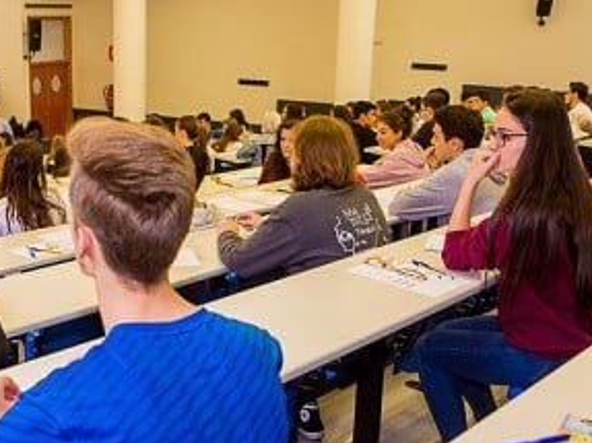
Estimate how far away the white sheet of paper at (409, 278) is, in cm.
285.7
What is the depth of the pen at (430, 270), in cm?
297.7
